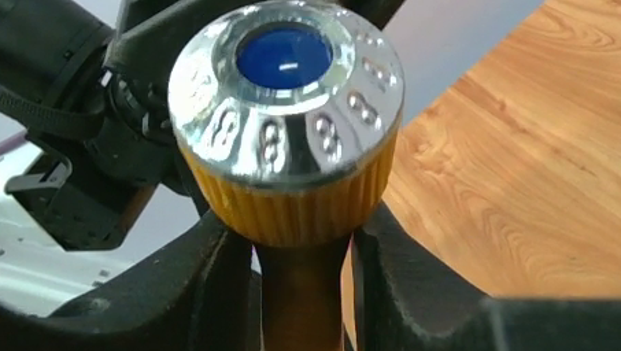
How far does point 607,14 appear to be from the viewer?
1.928 ft

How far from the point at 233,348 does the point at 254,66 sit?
1.96 inches

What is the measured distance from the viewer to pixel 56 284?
0.47 m

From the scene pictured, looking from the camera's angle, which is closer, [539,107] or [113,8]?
[539,107]

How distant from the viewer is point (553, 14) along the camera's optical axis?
660 millimetres

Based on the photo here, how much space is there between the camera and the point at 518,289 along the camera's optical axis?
0.45 metres

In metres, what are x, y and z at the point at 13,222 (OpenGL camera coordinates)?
(-0.190, -0.029, -0.386)

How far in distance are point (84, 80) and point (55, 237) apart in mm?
125

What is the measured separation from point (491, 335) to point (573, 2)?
2.323 ft

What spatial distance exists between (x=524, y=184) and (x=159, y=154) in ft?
1.14

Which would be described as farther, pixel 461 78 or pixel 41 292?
pixel 461 78

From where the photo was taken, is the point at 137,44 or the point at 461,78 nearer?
the point at 137,44

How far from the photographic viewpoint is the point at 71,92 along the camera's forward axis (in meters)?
0.28

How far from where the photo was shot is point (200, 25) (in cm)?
17.3

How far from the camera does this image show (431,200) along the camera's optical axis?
0.59 m

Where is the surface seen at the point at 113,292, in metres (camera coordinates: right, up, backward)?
(-0.027, -0.016, -0.085)

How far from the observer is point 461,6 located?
707 millimetres

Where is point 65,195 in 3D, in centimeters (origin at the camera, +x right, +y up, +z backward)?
(-13.3, -1.0, -32.6)

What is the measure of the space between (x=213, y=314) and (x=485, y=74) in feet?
2.10

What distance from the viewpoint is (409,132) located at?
27.88 inches

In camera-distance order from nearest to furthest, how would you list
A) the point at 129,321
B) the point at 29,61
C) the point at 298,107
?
the point at 129,321 → the point at 298,107 → the point at 29,61

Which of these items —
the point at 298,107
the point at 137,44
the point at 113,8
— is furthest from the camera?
the point at 113,8
